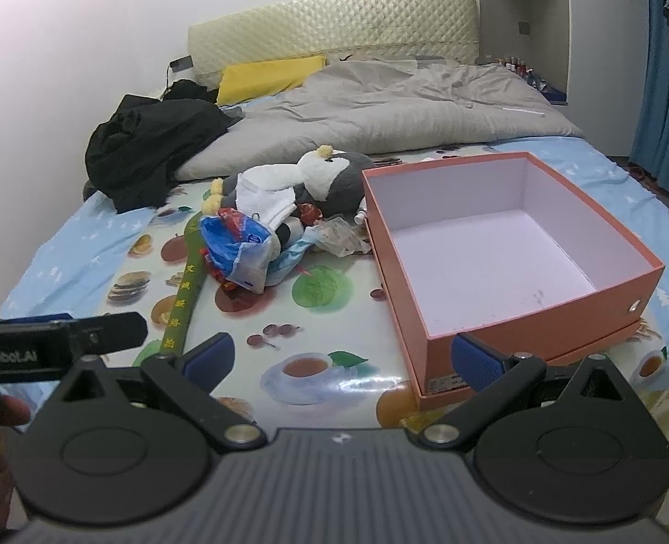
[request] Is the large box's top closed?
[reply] No, the large box is open at the top.
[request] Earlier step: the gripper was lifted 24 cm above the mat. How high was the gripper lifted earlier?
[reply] 24 cm
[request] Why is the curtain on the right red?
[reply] It isn't red; it's blue.
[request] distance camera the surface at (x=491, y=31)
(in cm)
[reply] 156.2 centimeters
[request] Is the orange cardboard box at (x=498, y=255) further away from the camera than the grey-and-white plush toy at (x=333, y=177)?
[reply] No
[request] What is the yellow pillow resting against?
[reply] The padded headboard
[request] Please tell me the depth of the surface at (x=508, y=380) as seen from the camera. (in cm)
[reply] 7.3 centimeters
